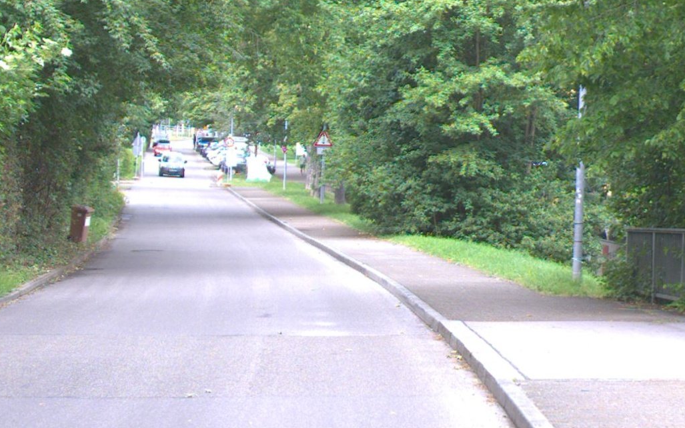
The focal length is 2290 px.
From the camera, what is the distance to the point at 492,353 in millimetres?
19736

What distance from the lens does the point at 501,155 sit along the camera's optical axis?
60241 mm

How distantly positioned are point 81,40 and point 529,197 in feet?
81.6

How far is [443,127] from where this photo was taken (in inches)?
2380

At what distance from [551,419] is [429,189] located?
47.9 m

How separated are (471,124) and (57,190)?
17.5m

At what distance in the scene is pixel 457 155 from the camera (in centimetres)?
6071

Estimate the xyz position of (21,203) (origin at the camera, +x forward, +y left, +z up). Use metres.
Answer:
(38.13, 5.32, 0.18)

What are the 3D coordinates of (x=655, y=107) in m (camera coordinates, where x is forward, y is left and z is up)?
(25.61, -3.52, 1.19)

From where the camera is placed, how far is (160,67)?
4447 cm

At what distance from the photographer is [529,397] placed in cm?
1560

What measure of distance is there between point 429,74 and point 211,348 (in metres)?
40.9

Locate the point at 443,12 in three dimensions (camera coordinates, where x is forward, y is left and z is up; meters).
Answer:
(60.34, -2.67, 5.30)

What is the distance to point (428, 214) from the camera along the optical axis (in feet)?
205

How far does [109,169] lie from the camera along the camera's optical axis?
56.6 meters

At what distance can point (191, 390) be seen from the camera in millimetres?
17399

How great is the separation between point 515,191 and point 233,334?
37463 millimetres
